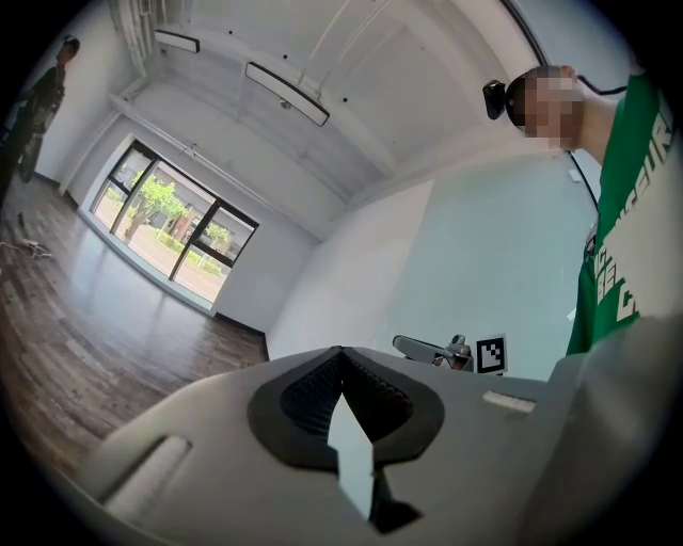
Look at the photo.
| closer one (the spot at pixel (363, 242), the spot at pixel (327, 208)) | the spot at pixel (363, 242) |
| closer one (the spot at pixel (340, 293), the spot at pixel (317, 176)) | the spot at pixel (340, 293) |
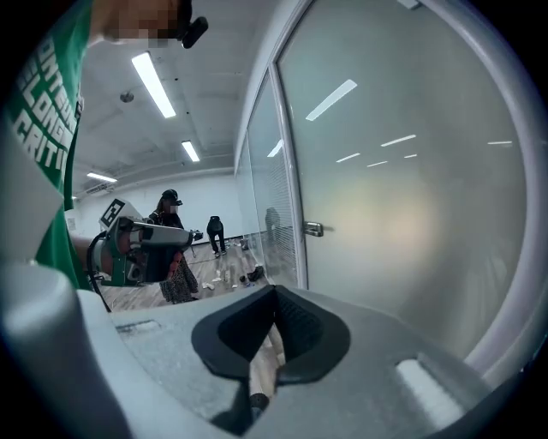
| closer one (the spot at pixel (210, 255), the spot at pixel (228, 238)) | the spot at pixel (210, 255) |
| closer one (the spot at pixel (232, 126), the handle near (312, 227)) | the handle near (312, 227) |
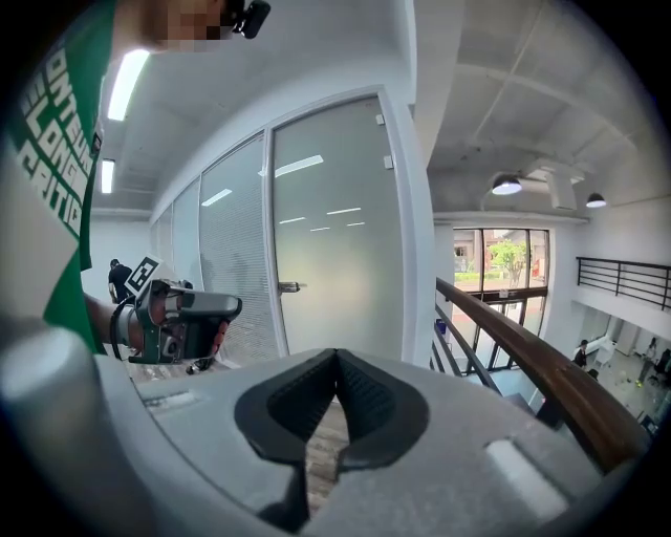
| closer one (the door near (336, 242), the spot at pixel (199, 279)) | the door near (336, 242) |
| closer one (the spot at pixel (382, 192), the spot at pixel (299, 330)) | the spot at pixel (382, 192) |
